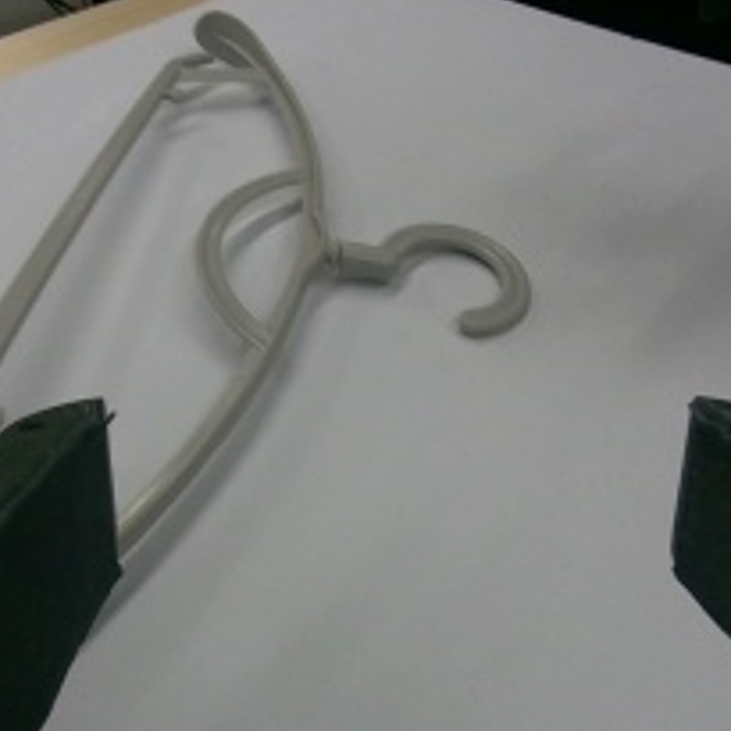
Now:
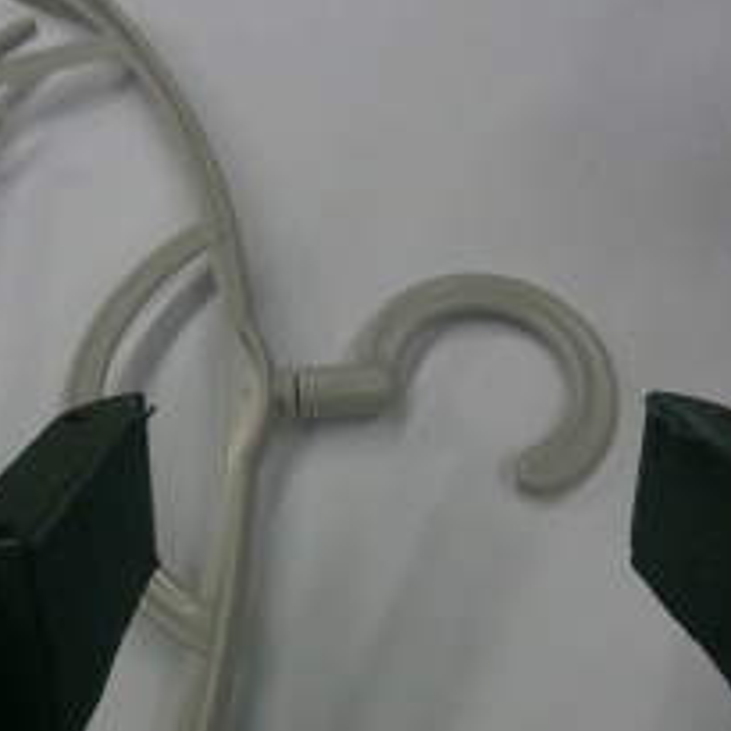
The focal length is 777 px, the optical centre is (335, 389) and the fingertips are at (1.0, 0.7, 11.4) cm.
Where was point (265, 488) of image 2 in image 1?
[305, 304]
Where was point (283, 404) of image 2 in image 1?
[330, 257]
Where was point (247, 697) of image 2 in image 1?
[271, 384]
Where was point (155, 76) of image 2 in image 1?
[286, 99]
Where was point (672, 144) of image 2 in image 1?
[599, 197]
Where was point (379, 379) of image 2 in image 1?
[390, 257]
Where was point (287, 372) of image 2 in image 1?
[336, 242]
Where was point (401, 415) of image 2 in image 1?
[398, 287]
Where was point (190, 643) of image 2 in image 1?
[247, 338]
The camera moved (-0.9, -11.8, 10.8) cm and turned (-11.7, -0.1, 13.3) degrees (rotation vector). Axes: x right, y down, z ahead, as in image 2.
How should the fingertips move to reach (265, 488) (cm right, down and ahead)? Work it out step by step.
In image 1: (305, 304)
Lens distortion: small
With the camera's turn undone = (305, 304) rotated by (11.7, 0.1, -13.3) degrees = (267, 149)
Shift in y = 149 − 488 = -339 px
Pixels from centre = 149 − 389 = -240 px
Depth = (focal length × move down − pixels from centre × move ahead) / shift = (777 × (-11.8) − (-240) × 10.8) / (-339) = (-9168.6 − (-2592)) / (-339) = -6576.6 / (-339) = 19.4 cm
Right of the camera = (x − centre x) × depth / focal length = (265 − 335) × 19.4 / 777 = -1.7 cm
Down from the camera = (y − centre y) × depth / focal length = (488 − 389) × 19.4 / 777 = 2.5 cm
Offset = (right, down, depth) − fingertips = (-1.7, 2.5, 19.4) − (1.0, 0.7, 11.4) = (-2.7, 1.8, 8.0) cm
Between the fingers? no
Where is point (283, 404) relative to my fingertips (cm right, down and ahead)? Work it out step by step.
In image 1: (330, 257)
Lens distortion: small
With the camera's turn undone = (330, 257) rotated by (11.7, 0.1, -13.3) degrees = (280, 92)
Shift in y = 92 − 404 = -312 px
Pixels from centre = 92 − 389 = -297 px
Depth = (focal length × move down − pixels from centre × move ahead) / shift = (777 × (-11.8) − (-297) × 10.8) / (-312) = (-9168.6 − (-3207.6)) / (-312) = -5961 / (-312) = 19.1 cm
Right of the camera = (x − centre x) × depth / focal length = (283 − 335) × 19.1 / 777 = -1.3 cm
Down from the camera = (y − centre y) × depth / focal length = (404 − 389) × 19.1 / 777 = 0.4 cm
Offset = (right, down, depth) − fingertips = (-1.3, 0.4, 19.1) − (1.0, 0.7, 11.4) = (-2.3, -0.3, 7.7) cm
Between the fingers? no
